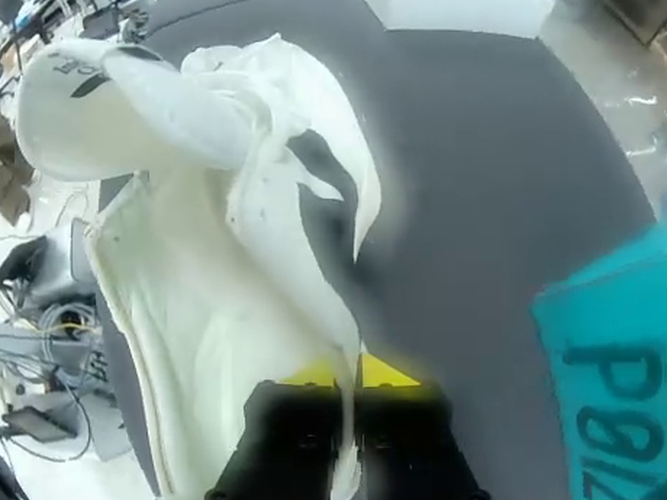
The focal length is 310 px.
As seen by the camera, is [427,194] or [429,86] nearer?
[427,194]

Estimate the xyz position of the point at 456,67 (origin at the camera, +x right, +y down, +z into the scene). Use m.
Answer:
(0.153, -0.233, 0.317)

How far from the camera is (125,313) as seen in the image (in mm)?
178

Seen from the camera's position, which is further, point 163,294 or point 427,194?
point 427,194

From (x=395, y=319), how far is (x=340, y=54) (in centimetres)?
30.9

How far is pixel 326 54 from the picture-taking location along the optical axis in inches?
12.58

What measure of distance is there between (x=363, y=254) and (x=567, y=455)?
294mm

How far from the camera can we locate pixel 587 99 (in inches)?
12.49

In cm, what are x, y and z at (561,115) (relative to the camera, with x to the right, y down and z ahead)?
(31.0, -18.4, 30.2)

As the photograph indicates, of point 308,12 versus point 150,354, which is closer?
point 150,354

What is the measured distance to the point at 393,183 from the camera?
0.267 metres

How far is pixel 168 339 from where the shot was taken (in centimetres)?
18.1

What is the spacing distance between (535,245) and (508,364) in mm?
117

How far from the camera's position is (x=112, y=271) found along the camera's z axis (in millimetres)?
178

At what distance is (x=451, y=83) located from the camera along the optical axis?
30.8 centimetres

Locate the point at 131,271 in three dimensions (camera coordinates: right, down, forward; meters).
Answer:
(-0.143, 0.016, 0.182)

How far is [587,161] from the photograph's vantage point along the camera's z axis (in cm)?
28.1

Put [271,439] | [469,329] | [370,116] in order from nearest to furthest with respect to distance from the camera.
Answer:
[271,439]
[469,329]
[370,116]

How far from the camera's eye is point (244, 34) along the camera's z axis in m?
0.338

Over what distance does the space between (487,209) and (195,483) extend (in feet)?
1.109

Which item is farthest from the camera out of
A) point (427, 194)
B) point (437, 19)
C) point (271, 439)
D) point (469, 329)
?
point (437, 19)

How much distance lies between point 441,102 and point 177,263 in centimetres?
30.4
